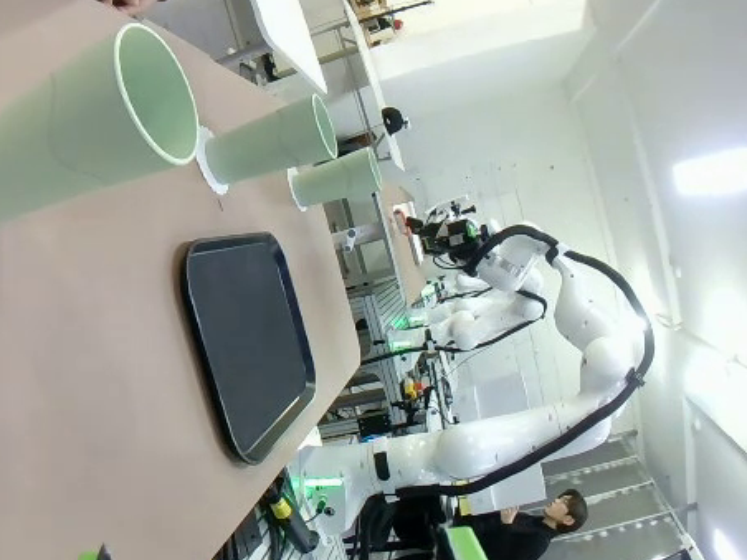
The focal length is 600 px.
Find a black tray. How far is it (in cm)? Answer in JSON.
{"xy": [240, 296], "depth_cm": 75.2}
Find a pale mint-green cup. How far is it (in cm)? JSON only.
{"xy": [111, 119], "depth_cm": 27.8}
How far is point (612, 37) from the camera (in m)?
3.567
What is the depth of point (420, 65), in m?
3.921
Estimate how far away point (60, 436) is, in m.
0.404
